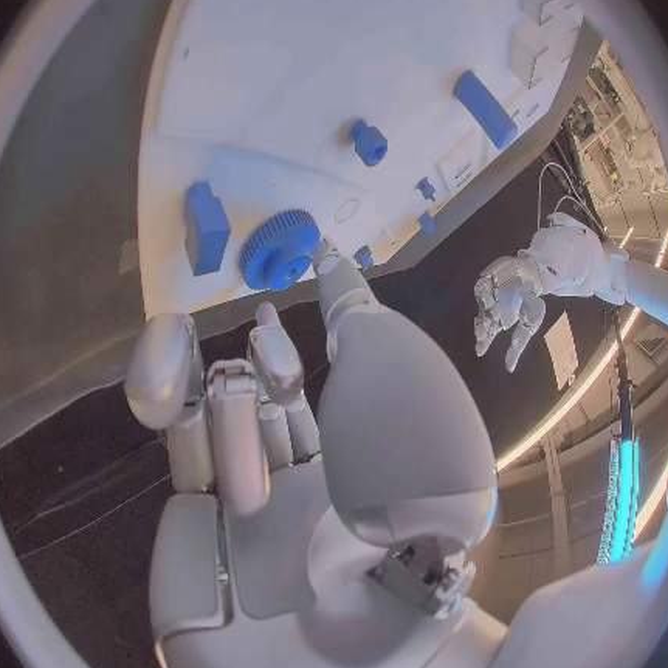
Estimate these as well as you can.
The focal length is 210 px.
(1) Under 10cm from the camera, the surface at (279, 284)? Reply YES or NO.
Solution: NO.
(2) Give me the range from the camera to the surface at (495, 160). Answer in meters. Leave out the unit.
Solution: 0.234
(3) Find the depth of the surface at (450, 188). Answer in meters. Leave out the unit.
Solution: 0.223
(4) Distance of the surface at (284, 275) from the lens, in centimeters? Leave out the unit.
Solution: 13.2
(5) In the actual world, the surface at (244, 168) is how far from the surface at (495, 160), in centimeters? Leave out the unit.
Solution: 37.9
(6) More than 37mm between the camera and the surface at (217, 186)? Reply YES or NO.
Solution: YES.
